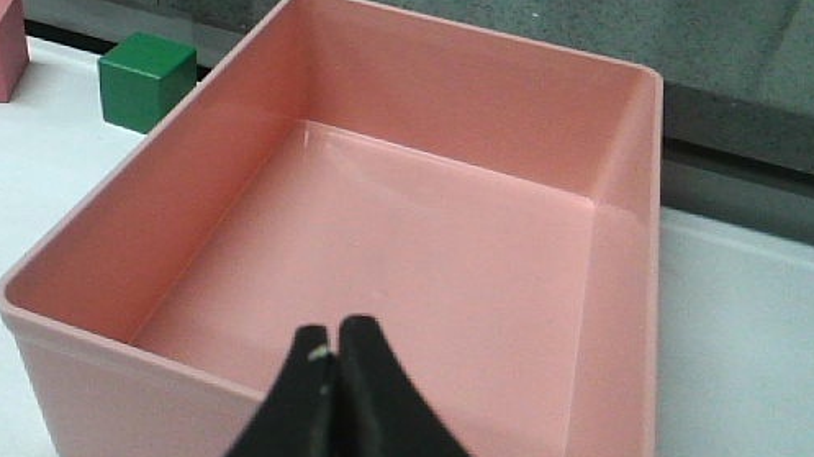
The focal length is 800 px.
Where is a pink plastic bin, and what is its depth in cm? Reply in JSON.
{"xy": [446, 180], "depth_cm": 54.4}
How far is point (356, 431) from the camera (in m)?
0.087
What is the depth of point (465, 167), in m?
0.558
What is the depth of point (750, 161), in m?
0.520
